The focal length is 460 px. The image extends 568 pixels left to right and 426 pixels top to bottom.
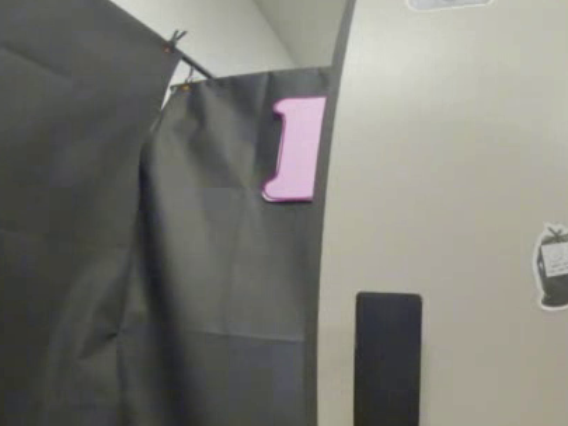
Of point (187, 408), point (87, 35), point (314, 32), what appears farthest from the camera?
point (314, 32)

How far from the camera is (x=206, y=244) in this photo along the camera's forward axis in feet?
3.56

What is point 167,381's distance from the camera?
931 millimetres

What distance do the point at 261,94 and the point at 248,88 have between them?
0.06 m

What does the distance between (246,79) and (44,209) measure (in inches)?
29.73

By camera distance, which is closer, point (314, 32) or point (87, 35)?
point (87, 35)

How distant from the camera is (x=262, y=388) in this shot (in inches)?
34.80

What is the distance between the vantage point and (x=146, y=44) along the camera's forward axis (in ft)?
4.32

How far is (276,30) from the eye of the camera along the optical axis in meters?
2.88

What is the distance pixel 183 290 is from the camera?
3.387 feet

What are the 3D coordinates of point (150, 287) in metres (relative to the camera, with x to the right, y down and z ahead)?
(-0.333, 0.191, 1.056)

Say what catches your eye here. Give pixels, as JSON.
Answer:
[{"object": "long black handle", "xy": [386, 418]}]

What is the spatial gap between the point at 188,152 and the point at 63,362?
27.55 inches

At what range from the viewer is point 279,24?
283.4 centimetres

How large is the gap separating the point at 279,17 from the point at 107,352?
2574 mm

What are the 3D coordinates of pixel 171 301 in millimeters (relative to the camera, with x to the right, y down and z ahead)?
(-273, 223, 1023)

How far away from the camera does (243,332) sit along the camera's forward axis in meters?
0.95

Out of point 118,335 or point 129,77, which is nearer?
point 118,335
